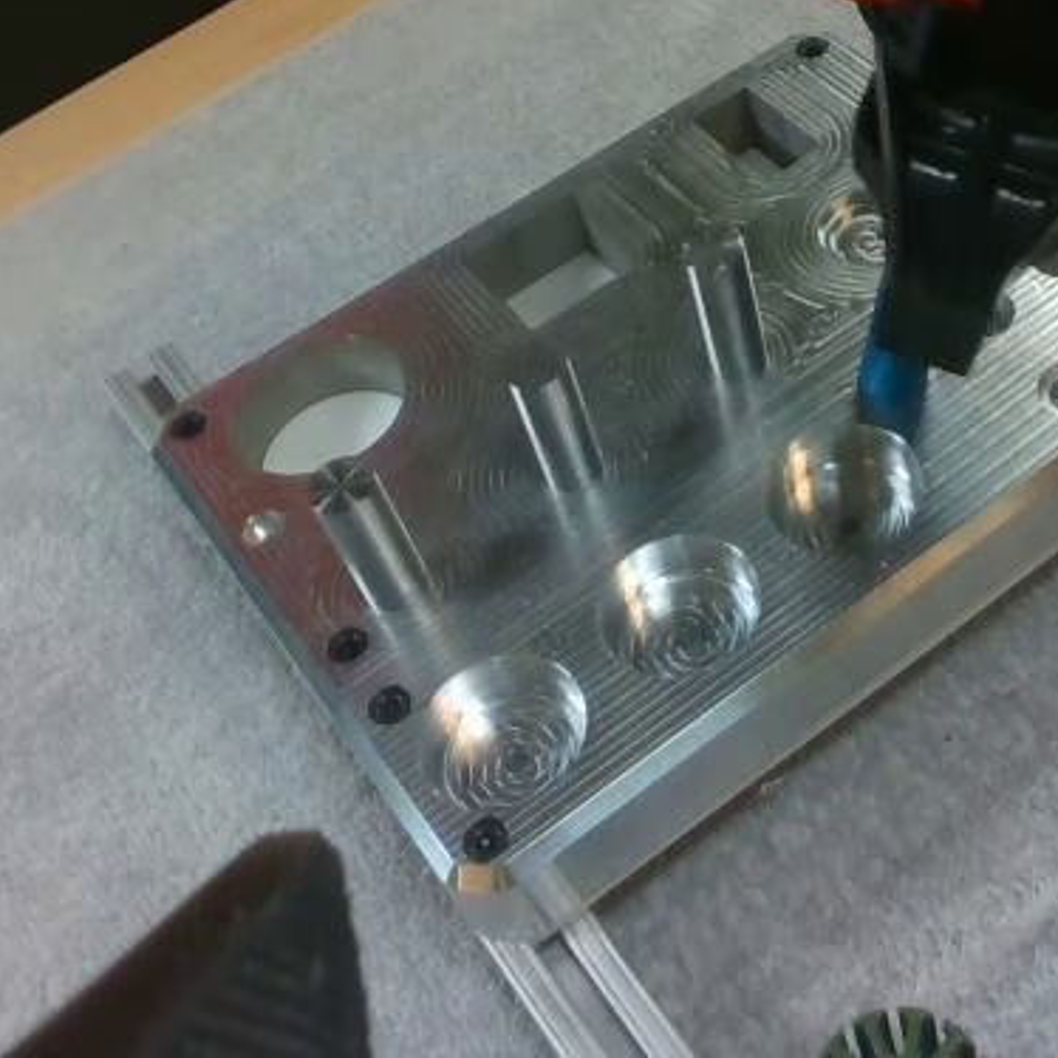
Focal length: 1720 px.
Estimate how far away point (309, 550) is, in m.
0.437
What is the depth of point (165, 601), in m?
0.503
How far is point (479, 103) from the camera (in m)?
0.625
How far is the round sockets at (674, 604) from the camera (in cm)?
41.2
